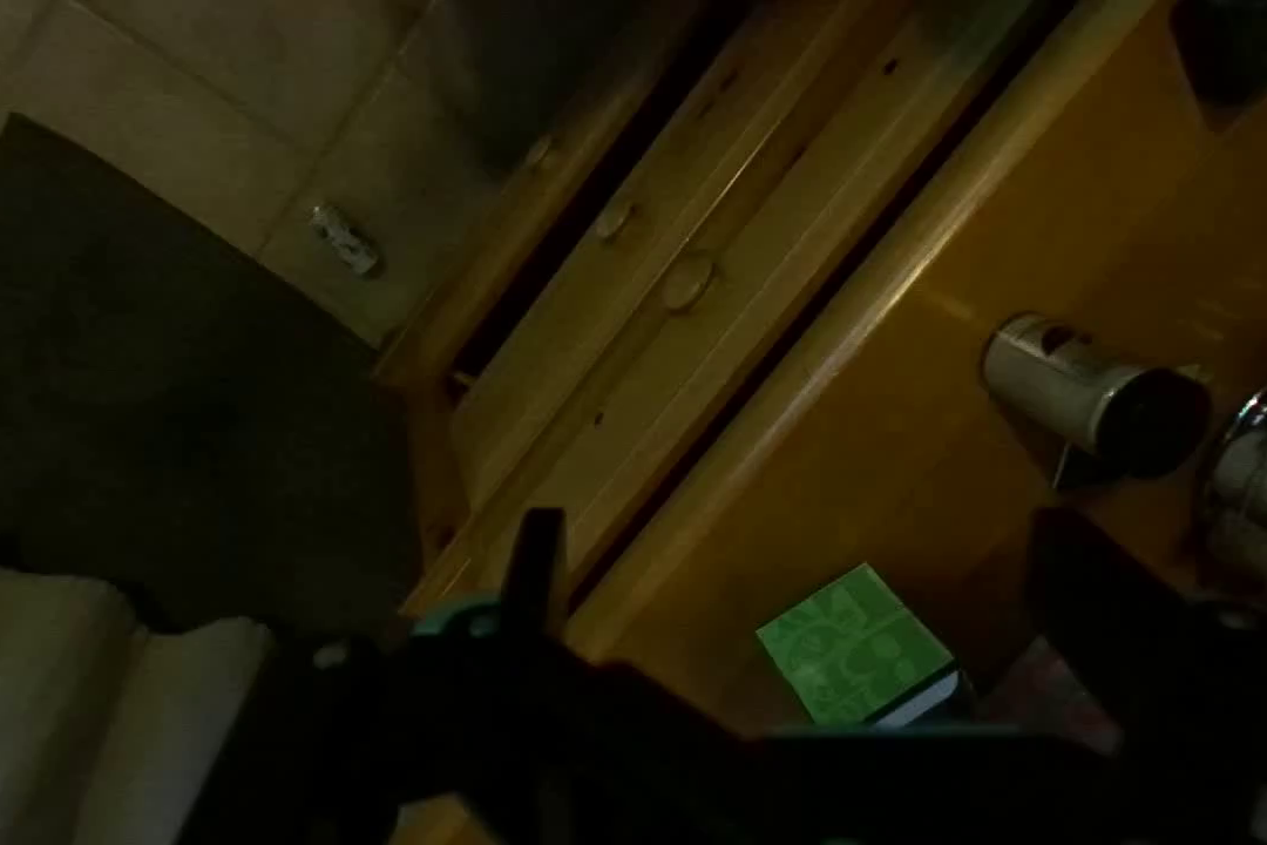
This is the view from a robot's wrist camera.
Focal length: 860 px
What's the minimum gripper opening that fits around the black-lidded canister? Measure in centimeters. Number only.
3.9

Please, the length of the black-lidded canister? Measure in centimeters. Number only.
10.0

